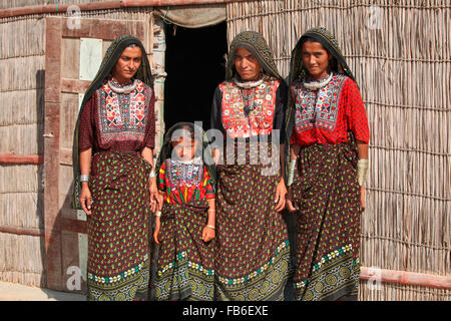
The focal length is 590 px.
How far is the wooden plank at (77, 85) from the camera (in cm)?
512.5
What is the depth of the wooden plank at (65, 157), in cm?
519.5
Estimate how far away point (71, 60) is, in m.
5.129
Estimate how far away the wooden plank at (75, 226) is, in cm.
523.8
